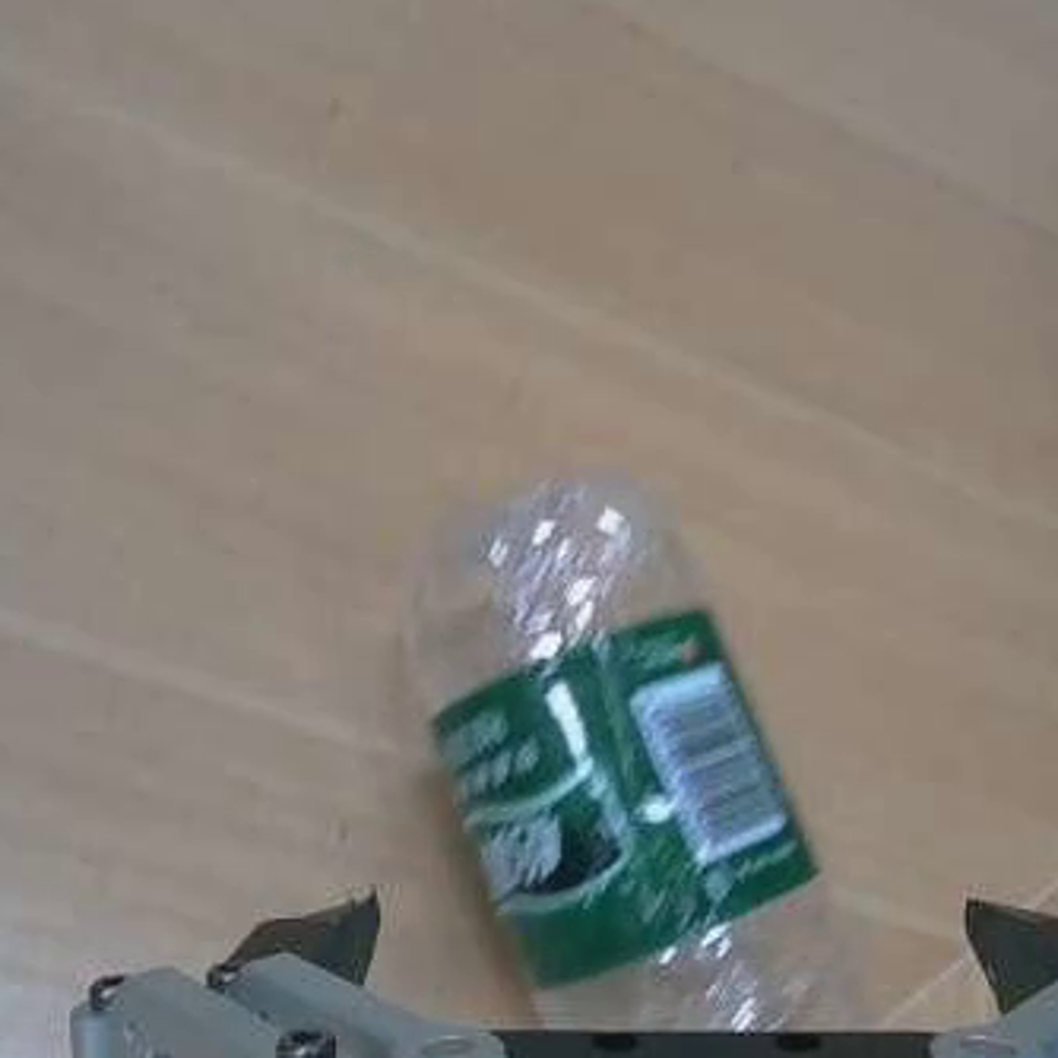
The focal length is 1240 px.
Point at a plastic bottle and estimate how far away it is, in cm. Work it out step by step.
Pixel: (619, 790)
Edges: (474, 837), (759, 730)
Size in pixels = sqrt((759 - 474)^2 + (837 - 730)^2) = 304 px
Actual size: about 5.3 cm
Distance from the camera = focal length * actual size / size in pixels = 1240 * 5.3 / 304 = 21.6 cm
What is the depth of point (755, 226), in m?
0.37
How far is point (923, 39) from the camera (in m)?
0.45
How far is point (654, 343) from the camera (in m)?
0.33
